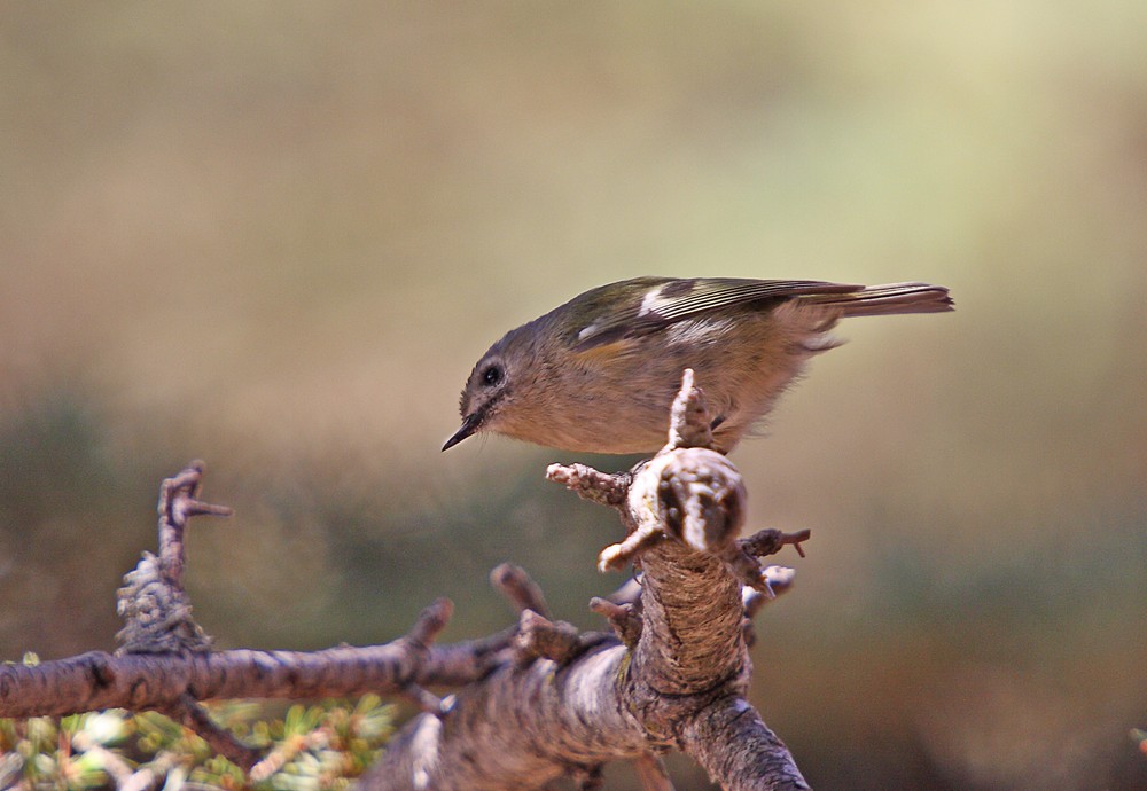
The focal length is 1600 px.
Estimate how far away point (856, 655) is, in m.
0.284
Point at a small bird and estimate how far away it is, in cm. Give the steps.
Position in the image: (648, 353)
Edges: (462, 405), (944, 291)
Size in pixels = √((944 - 462)² + (405 - 291)²) = 495 px
Actual size ≈ 8.5 cm
Distance from the camera = focal length · actual size / size in pixels = 1600 · 8.5 / 495 = 27.5 cm
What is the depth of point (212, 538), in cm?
27.3
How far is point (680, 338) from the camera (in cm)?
27.0
